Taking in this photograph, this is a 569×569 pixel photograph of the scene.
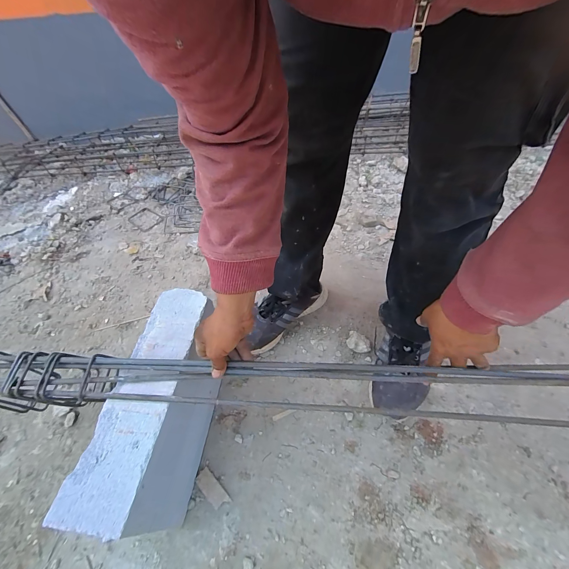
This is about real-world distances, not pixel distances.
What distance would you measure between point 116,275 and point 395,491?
910 mm

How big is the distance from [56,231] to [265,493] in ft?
3.753

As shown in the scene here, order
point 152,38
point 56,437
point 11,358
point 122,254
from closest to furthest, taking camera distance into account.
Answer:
point 152,38 → point 11,358 → point 56,437 → point 122,254

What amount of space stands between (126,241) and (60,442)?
0.641 meters

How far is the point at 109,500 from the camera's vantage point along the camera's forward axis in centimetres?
31.9

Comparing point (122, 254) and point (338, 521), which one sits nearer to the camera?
point (338, 521)

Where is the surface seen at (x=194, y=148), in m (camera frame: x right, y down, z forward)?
(-0.088, -0.133, 0.259)

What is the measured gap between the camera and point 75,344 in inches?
27.11

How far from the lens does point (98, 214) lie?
1.084 metres

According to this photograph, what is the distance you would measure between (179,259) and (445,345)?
0.776 m

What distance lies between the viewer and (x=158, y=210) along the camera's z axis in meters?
1.067

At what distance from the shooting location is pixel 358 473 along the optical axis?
48.0 cm

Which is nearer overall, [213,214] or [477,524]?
[213,214]

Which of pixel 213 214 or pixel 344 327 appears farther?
pixel 344 327

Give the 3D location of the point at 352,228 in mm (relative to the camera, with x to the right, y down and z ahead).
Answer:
(237, -194, 921)

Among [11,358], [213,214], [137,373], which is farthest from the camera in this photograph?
[11,358]

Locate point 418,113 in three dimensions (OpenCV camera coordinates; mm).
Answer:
(167, -214, 331)

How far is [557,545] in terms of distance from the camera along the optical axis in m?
0.394

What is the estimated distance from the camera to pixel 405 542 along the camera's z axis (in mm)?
418

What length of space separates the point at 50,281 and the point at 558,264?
3.776ft

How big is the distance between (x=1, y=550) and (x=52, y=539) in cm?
8.4

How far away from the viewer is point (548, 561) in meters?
0.384

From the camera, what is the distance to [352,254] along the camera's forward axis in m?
0.843
